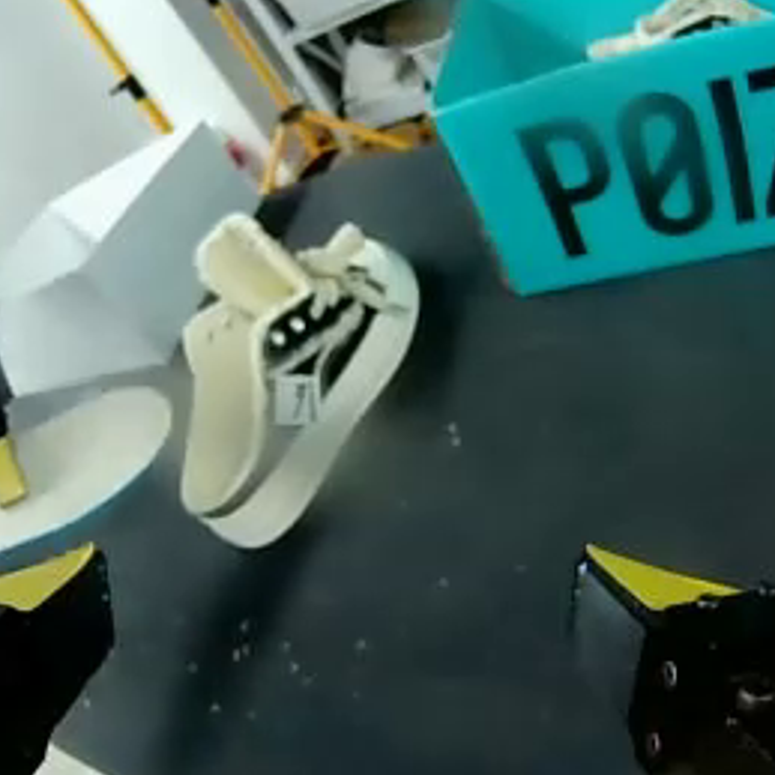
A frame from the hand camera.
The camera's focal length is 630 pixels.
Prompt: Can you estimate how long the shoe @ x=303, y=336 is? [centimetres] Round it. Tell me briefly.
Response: 21cm, roughly.

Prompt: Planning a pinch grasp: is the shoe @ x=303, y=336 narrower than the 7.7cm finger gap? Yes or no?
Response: no

